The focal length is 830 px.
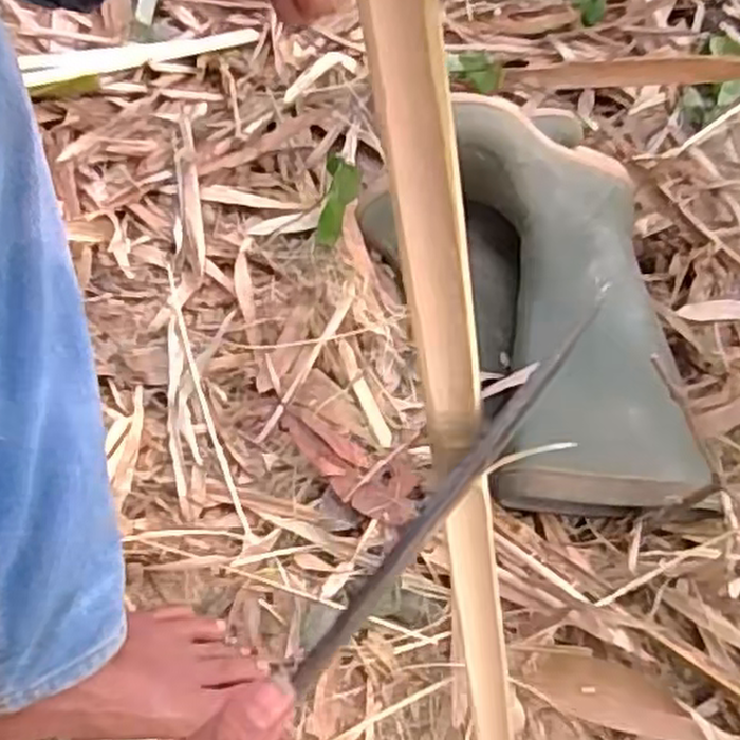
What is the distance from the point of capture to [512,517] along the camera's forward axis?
643mm

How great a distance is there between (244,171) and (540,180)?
1.078 ft

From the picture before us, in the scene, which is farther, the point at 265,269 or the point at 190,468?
the point at 265,269

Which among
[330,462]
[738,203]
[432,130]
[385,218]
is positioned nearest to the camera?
[432,130]

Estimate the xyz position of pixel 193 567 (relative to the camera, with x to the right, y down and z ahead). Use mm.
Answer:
(-124, 139, 583)

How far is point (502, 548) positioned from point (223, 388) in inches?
10.35

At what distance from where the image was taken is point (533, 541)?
2.069 ft

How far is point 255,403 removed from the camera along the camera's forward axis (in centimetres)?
69.0

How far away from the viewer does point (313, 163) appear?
0.868 m

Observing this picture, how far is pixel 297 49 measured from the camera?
100.0 cm

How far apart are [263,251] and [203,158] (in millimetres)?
139

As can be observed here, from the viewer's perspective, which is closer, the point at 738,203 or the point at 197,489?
the point at 197,489

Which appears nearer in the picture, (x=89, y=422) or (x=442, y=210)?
(x=442, y=210)

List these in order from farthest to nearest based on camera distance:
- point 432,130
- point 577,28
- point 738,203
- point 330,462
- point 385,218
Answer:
point 577,28 → point 738,203 → point 385,218 → point 330,462 → point 432,130

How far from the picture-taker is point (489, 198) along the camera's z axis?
0.729 meters

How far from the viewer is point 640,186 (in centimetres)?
78.6

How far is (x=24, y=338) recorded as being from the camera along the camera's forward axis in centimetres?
37.2

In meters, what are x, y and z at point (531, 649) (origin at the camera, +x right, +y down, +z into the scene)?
(0.111, 0.193, 0.577)

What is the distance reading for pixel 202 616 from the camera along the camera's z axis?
581 millimetres

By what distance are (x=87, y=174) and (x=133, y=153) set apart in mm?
63

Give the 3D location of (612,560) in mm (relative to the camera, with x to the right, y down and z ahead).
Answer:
(185, 145, 635)

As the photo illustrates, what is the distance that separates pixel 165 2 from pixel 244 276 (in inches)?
17.99

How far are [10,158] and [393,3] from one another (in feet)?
0.642
